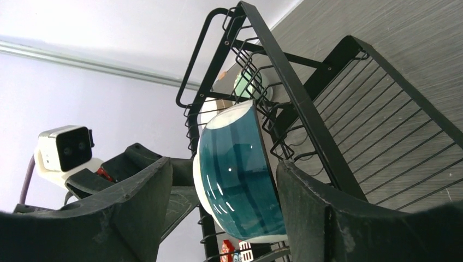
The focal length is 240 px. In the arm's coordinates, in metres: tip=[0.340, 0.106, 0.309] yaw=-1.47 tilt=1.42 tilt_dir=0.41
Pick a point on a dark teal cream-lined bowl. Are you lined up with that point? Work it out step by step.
Dark teal cream-lined bowl: at (232, 170)
Going straight down, the gripper lands at: (449, 187)
Offset right in the picture: about 0.007 m (measured parallel to the ground, though from here the point appears left of the landing spot)
Offset up in the picture: about -0.006 m (measured parallel to the ground, though from here the point appears above the landing spot)
Picture right, in the arm's axes = (cos(yaw), sin(yaw)) = (cos(-1.47), sin(-1.47)) = (0.101, -0.995)
Picture up, in the arm's axes = (-sin(yaw), cos(yaw)) = (0.995, 0.101)
Move = offset right * picture right + offset up * picture up = 0.007 * (0.101, -0.995) + (-0.006) * (0.995, 0.101) = (-0.005, -0.008) m
Goal = tip + move = (0.340, 0.106) + (-0.005, -0.008) = (0.335, 0.098) m
Distance to move = sqrt((-0.005)^2 + (-0.008)^2) = 0.009 m
Lined up (within 0.02 m)? 0.009 < 0.02, so yes
